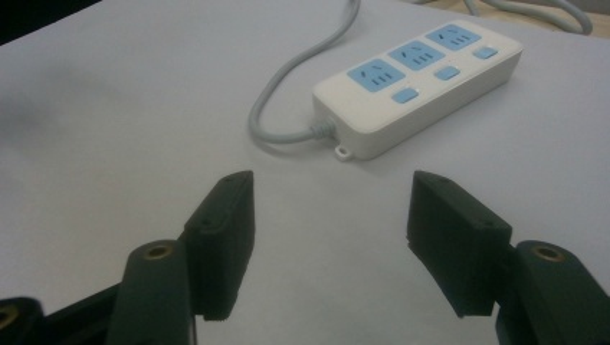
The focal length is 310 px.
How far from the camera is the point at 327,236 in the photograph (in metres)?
0.194

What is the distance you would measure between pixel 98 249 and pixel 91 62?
0.900ft

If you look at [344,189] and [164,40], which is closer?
[344,189]

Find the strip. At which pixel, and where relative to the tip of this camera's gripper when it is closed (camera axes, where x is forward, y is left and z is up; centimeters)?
(417, 79), offset (12.0, -7.6, 7.8)

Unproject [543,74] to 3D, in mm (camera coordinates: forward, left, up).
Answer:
(265, -205, 85)

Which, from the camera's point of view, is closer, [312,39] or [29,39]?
[312,39]

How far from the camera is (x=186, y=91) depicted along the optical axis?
1.019 feet

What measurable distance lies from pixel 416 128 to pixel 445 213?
165 millimetres

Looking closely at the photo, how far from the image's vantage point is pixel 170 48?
14.56 inches

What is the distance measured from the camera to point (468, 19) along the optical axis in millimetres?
335

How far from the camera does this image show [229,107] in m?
0.286

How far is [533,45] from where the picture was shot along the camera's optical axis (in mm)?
291

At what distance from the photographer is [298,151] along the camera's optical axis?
0.791 feet

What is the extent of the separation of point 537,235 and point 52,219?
1.064 ft

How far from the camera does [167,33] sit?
39.6cm

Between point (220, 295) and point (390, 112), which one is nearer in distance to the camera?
point (220, 295)

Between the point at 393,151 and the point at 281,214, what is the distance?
0.310 feet

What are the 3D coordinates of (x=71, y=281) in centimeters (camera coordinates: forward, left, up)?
(19.6, 14.7, -6.8)
